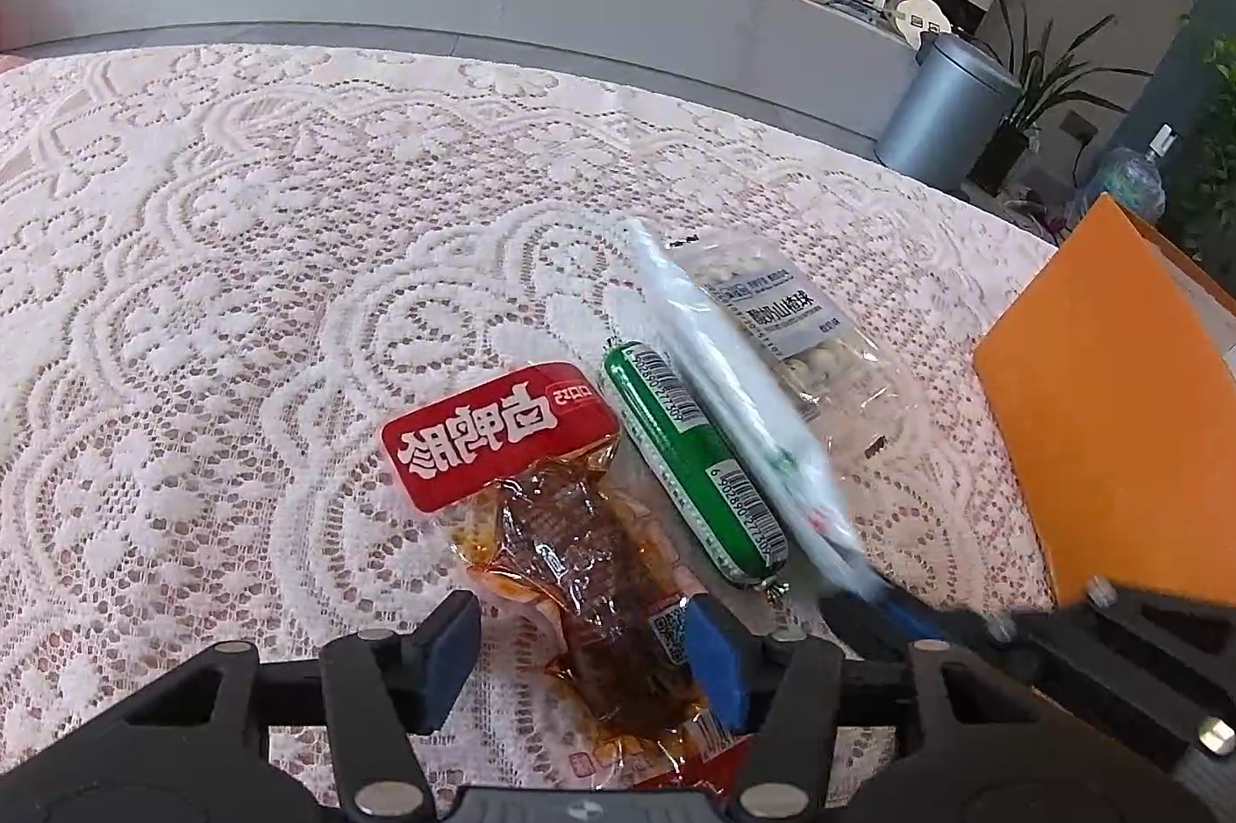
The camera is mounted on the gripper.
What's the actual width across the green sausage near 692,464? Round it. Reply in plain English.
It's about 1 inch across.

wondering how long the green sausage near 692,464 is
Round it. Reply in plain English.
I make the green sausage near 692,464 about 3 inches.

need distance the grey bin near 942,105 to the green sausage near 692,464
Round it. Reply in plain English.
Close to 62 inches.

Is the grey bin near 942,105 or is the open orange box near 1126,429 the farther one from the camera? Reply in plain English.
The grey bin, I'd say.

